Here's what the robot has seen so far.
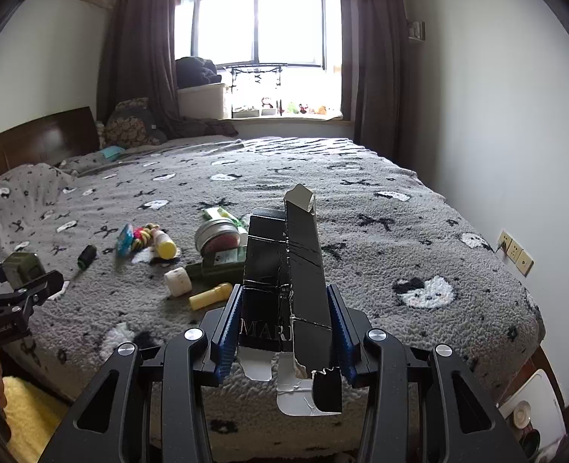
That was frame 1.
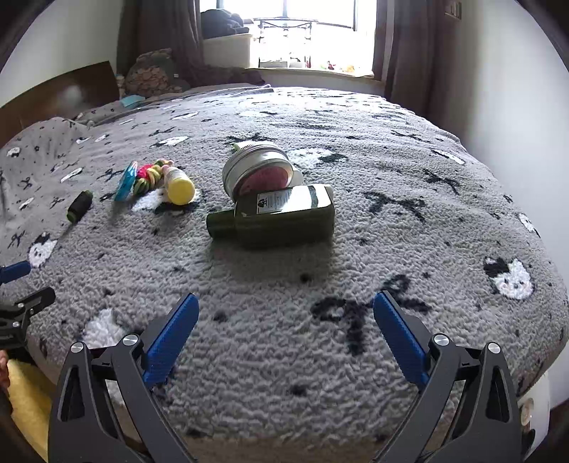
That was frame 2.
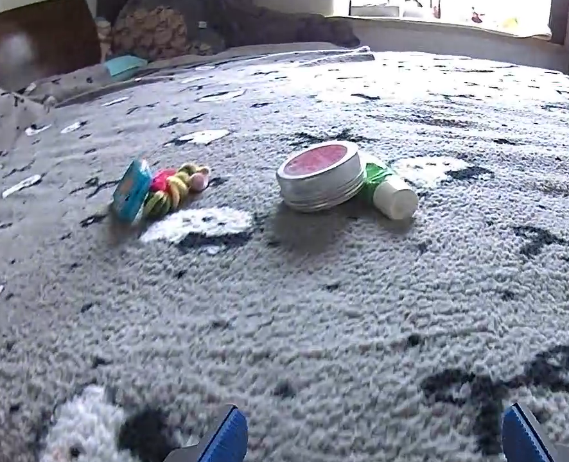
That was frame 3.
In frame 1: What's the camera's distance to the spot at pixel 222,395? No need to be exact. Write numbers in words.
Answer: one hundred seventy-two millimetres
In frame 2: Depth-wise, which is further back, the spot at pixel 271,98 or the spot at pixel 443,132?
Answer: the spot at pixel 271,98
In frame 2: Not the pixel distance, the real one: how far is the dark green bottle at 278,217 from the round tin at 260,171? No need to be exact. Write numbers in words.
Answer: forty-seven millimetres
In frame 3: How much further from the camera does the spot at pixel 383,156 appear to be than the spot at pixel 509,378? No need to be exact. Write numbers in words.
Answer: two hundred thirty-six millimetres
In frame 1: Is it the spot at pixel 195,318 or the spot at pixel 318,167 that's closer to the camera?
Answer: the spot at pixel 195,318
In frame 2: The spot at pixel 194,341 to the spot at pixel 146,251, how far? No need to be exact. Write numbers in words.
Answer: one hundred five millimetres
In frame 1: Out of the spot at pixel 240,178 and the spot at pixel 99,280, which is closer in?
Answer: the spot at pixel 99,280
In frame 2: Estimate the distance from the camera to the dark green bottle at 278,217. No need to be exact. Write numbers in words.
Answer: one hundred sixty-six millimetres
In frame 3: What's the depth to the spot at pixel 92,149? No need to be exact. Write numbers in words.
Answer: five hundred ninety-four millimetres
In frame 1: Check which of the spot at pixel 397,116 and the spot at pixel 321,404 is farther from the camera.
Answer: the spot at pixel 397,116
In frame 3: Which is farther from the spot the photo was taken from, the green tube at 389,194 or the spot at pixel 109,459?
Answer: the green tube at 389,194
